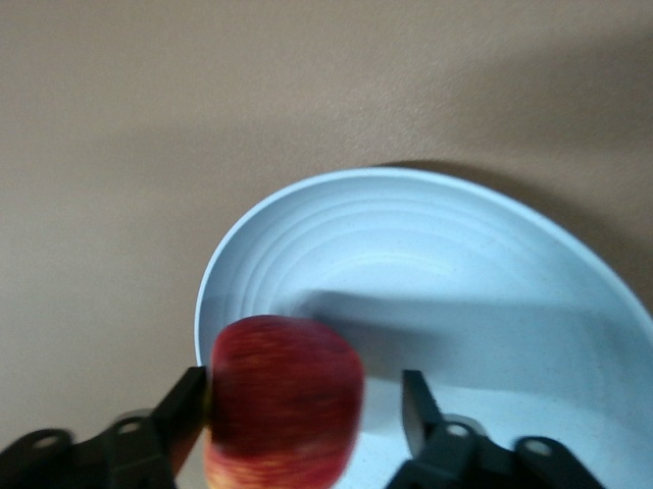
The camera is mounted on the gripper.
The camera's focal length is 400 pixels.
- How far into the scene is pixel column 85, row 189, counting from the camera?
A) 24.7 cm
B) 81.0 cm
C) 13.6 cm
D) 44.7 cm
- A
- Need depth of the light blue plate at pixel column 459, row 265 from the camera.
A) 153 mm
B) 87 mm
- A
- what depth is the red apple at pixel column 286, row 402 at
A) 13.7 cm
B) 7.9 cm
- A
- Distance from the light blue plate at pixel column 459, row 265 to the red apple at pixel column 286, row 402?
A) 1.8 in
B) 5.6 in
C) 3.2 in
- C
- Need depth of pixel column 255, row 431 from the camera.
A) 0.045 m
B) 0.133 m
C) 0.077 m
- B
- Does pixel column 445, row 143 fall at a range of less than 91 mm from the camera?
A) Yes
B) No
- B
